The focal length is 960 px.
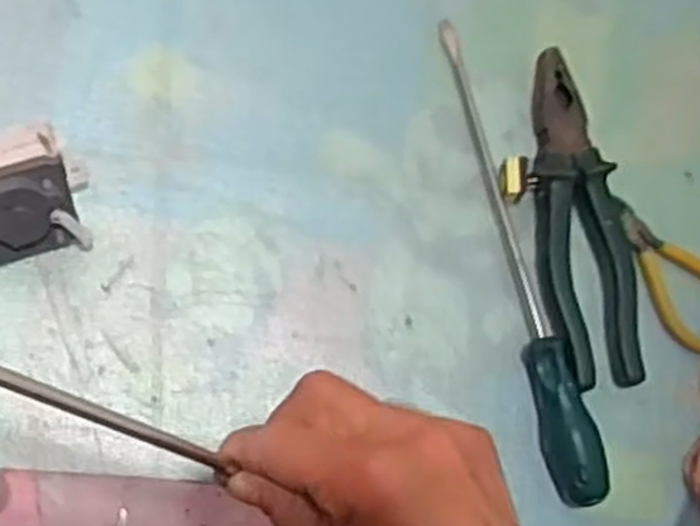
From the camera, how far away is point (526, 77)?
58.6cm

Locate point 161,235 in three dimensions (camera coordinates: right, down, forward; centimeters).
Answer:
(-10.4, -1.4, 52.5)

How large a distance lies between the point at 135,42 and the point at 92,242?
11.6 centimetres

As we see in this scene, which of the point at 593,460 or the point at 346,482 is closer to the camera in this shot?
the point at 346,482

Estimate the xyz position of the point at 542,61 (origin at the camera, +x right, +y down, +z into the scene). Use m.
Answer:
(0.108, -0.112, 0.580)

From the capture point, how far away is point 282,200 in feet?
1.76

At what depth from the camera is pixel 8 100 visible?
0.53 meters

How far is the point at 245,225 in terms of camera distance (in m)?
0.53

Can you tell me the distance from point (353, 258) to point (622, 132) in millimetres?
178

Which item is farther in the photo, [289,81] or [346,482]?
[289,81]

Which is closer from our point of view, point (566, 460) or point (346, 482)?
point (346, 482)

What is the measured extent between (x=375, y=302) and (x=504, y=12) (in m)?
0.19

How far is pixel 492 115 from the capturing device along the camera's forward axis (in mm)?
580

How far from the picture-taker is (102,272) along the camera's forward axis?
0.52 m

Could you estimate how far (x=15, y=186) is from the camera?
1.535 feet

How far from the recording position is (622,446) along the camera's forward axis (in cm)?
56.1

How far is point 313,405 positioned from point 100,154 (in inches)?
9.99

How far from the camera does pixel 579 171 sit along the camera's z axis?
56.8cm

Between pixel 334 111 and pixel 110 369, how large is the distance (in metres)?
0.19

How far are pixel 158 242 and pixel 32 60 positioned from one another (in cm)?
12.2

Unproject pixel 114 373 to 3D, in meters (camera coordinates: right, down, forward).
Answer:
(-0.126, 0.059, 0.502)
